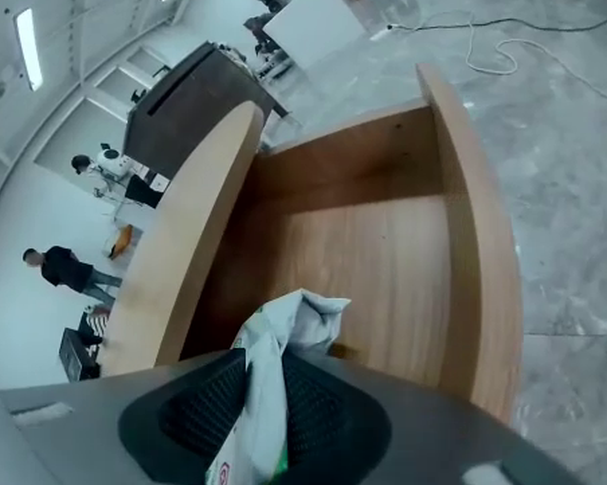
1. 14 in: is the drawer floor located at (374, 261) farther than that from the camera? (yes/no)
no
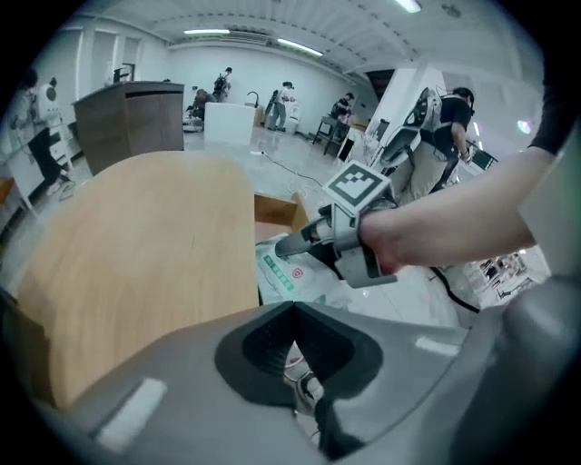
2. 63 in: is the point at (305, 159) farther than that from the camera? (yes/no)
yes
